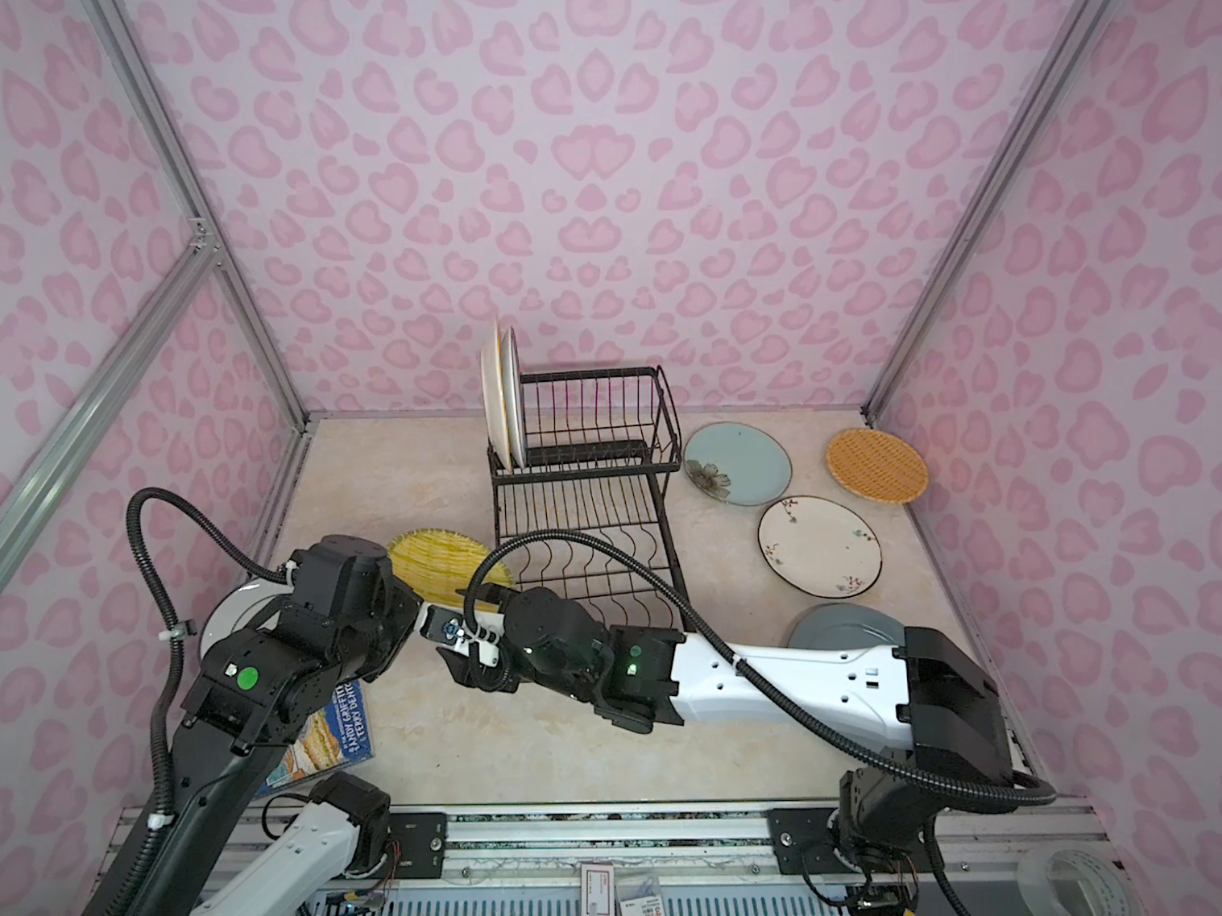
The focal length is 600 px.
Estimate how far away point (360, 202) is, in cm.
93.2
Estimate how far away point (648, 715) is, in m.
0.525
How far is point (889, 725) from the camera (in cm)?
43.1
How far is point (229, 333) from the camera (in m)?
1.030
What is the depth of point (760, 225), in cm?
97.0
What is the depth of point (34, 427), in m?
0.662
